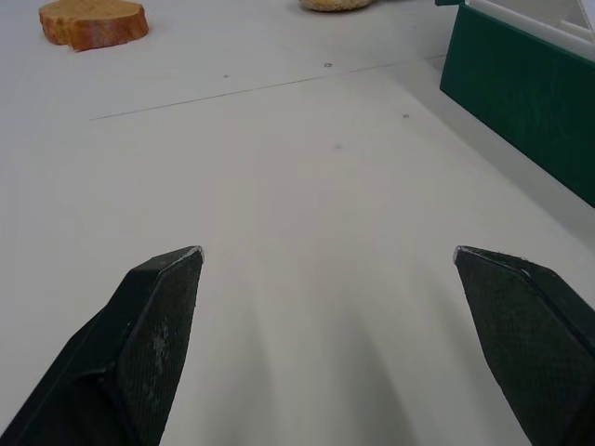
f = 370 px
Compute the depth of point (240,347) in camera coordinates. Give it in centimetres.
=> 13.5cm
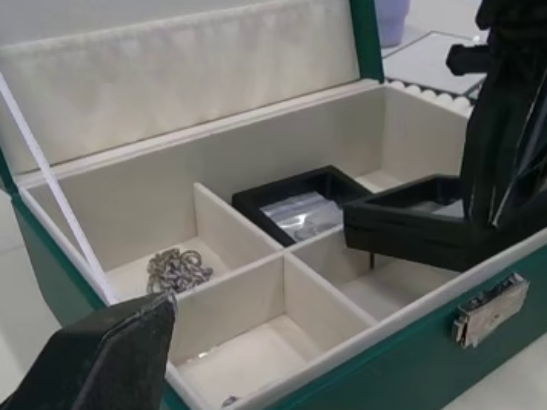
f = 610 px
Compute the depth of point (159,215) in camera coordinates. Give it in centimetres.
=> 31.1cm
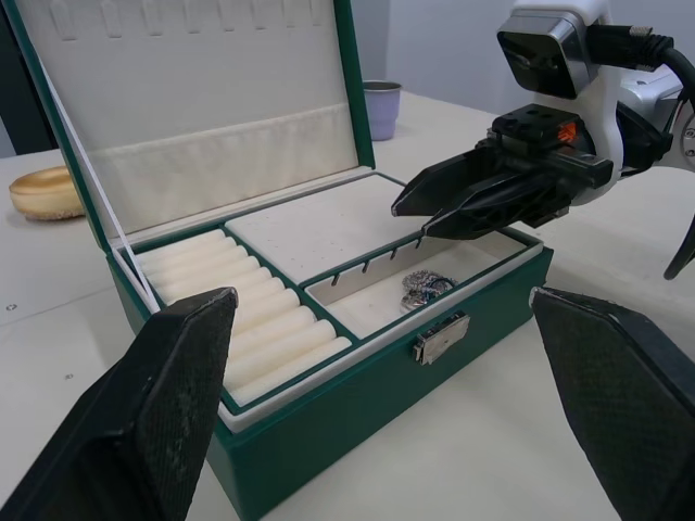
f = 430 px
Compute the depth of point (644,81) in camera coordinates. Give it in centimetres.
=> 23.7cm
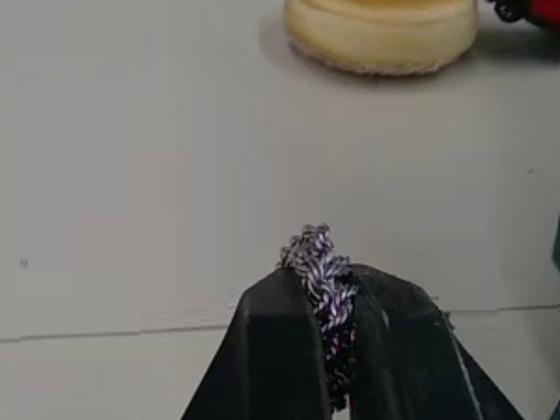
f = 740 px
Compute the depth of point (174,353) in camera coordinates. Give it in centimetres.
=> 22.3cm
